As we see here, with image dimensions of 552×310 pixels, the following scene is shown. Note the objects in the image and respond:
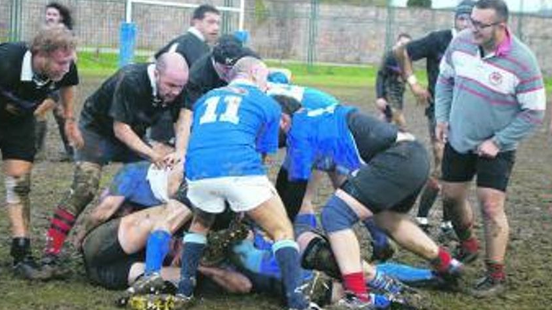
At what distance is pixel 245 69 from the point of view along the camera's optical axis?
5827mm

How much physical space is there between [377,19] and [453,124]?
3454 centimetres

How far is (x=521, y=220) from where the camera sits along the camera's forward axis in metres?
9.42

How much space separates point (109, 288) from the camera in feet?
20.1

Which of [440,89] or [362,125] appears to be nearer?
[362,125]

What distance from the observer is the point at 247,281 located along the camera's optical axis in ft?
20.1

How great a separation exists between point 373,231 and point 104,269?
7.46ft

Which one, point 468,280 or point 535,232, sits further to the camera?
point 535,232

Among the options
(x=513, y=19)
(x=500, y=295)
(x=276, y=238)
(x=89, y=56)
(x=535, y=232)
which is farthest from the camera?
(x=513, y=19)

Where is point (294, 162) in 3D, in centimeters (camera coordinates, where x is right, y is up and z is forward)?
(13, -5, 597)

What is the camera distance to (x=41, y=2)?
96.3 feet

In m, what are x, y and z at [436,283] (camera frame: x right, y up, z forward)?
(1.23, -0.98, 6.55)

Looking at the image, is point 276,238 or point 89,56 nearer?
point 276,238

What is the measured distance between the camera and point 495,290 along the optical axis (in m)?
6.50

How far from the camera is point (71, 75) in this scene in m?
6.78

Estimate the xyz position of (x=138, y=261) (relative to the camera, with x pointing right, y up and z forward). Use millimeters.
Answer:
(-989, -766, 6167)

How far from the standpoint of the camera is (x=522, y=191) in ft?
37.4

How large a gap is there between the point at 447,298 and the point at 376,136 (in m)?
1.41

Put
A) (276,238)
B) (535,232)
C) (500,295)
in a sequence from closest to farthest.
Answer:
1. (276,238)
2. (500,295)
3. (535,232)

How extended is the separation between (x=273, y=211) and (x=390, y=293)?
1113 mm

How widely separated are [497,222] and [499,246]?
186 mm

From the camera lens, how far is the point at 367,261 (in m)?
7.22

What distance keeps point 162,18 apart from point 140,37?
110 centimetres
